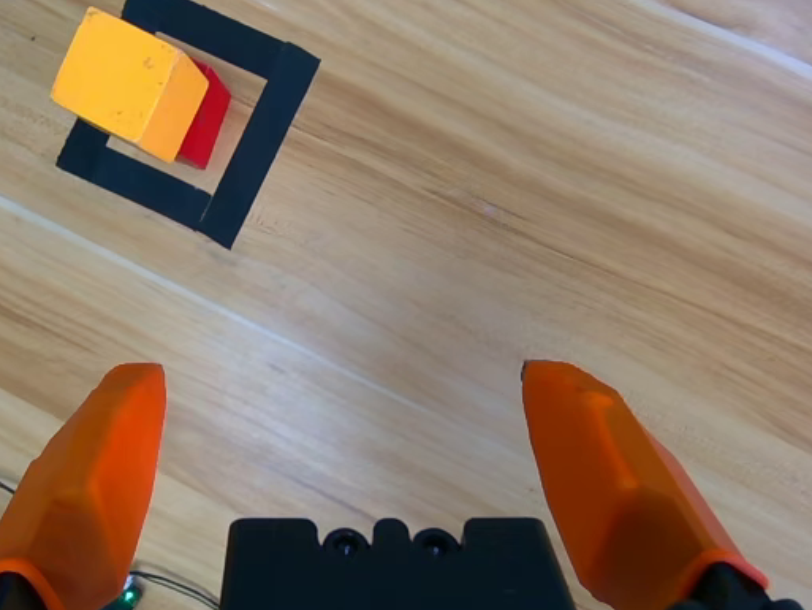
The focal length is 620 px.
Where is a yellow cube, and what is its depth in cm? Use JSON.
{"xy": [124, 81], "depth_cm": 23.1}
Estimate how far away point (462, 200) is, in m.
0.299
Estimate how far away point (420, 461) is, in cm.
31.0
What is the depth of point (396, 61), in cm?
29.8
